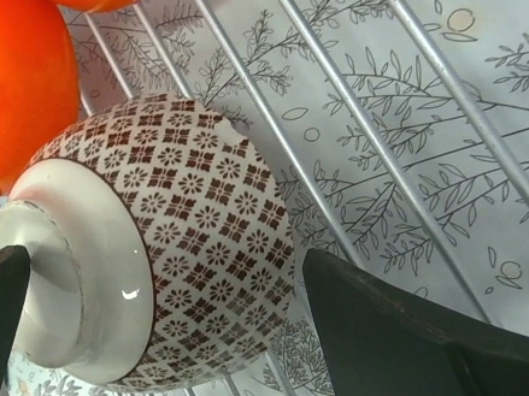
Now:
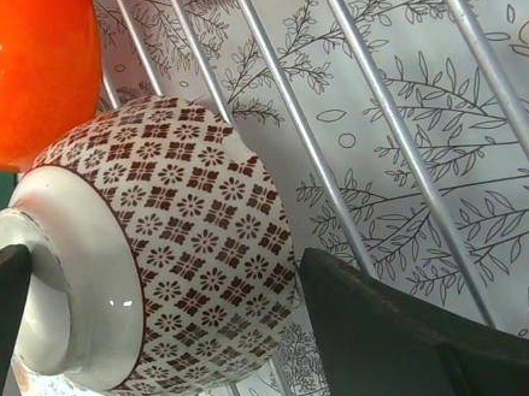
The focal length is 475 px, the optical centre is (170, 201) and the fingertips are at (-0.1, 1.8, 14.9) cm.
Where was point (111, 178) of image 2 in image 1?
[112, 163]
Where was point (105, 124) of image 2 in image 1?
[100, 118]
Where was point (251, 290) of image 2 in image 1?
[254, 264]
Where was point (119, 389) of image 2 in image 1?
[130, 376]
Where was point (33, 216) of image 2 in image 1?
[37, 203]
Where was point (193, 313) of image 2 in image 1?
[201, 287]
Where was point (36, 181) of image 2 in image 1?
[37, 174]
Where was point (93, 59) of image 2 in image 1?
[70, 82]
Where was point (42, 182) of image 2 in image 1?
[43, 174]
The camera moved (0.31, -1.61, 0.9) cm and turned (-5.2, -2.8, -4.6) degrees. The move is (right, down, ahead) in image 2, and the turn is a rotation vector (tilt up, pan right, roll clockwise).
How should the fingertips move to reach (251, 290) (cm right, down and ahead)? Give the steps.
Match in image 1: (254, 264)
Lens distortion: small
Corrected for the turn = (254, 264) rotated by (5.2, 2.8, 4.6) degrees = (274, 228)
Parallax in y = 228 - 290 = -62 px
Pixels from centre = 228 - 201 = 27 px
Depth = (focal length · move down - pixels from centre · move ahead) / parallax = (475 · (-1.61) - 27 · 0.9) / (-62) = (-764.75 - 24.3) / (-62) = -789.05 / (-62) = 12.7 cm
Right of the camera = (x - centre x) · depth / focal length = (251 - 170) · 12.7 / 475 = 2.2 cm
Down from the camera = (y - centre y) · depth / focal length = (290 - 201) · 12.7 / 475 = 2.4 cm
Offset = (right, down, depth) - fingertips = (2.2, 2.4, 12.7) - (-0.1, 1.8, 14.9) = (2.3, 0.6, -2.2) cm
Between the fingers? maybe
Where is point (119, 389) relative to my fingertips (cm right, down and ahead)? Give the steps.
Match in image 1: (130, 376)
Lens distortion: small
Corrected for the turn = (130, 376) rotated by (5.2, 2.8, 4.6) degrees = (142, 325)
Parallax in y = 325 - 389 = -64 px
Pixels from centre = 325 - 201 = 124 px
Depth = (focal length · move down - pixels from centre · move ahead) / parallax = (475 · (-1.61) - 124 · 0.9) / (-64) = (-764.75 - 111.6) / (-64) = -876.35 / (-64) = 13.7 cm
Right of the camera = (x - centre x) · depth / focal length = (119 - 170) · 13.7 / 475 = -1.5 cm
Down from the camera = (y - centre y) · depth / focal length = (389 - 201) · 13.7 / 475 = 5.4 cm
Offset = (right, down, depth) - fingertips = (-1.5, 5.4, 13.7) - (-0.1, 1.8, 14.9) = (-1.4, 3.6, -1.2) cm
Between the fingers? maybe
